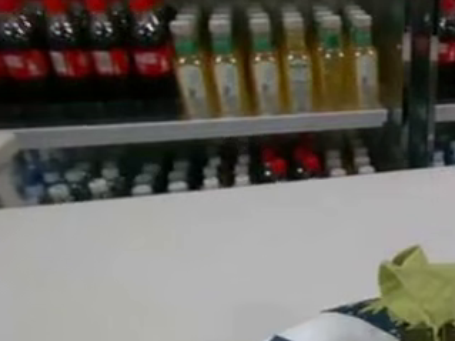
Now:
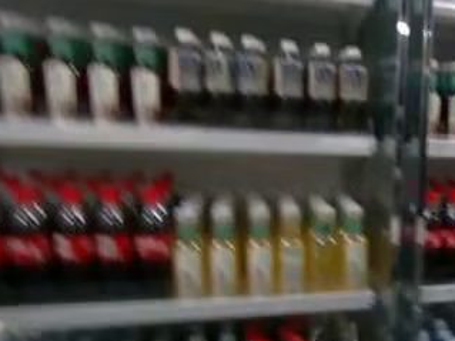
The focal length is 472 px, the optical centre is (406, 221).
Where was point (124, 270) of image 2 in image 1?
[126, 87]
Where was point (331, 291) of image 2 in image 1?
[342, 110]
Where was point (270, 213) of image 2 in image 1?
[271, 24]
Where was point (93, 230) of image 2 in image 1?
[85, 44]
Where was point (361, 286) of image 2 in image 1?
[373, 103]
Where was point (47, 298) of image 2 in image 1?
[58, 118]
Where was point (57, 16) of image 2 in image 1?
out of view
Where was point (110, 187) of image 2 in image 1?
out of view
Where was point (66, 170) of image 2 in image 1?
out of view
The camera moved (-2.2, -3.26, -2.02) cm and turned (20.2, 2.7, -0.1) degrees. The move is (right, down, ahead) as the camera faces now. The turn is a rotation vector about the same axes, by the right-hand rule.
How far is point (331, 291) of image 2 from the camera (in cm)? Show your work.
Same point in image 1: (342, 110)
Lens distortion: small
Without the rotation = (342, 110) rotated by (-20.2, -2.7, 0.1) degrees = (320, 278)
Shift in y = 278 - 291 = -13 px
Pixels from centre = 278 - 221 = 57 px
Depth = (focal length * move down - pixels from centre * move ahead) / shift = (472 * (-3.26) - 57 * (-2.02)) / (-13) = (-1538.72 - (-115.14)) / (-13) = -1423.58 / (-13) = 109.5 cm
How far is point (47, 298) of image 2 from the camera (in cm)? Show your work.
Same point in image 1: (58, 118)
Lens distortion: too large to triangulate
Estimated depth ~ 92.4 cm
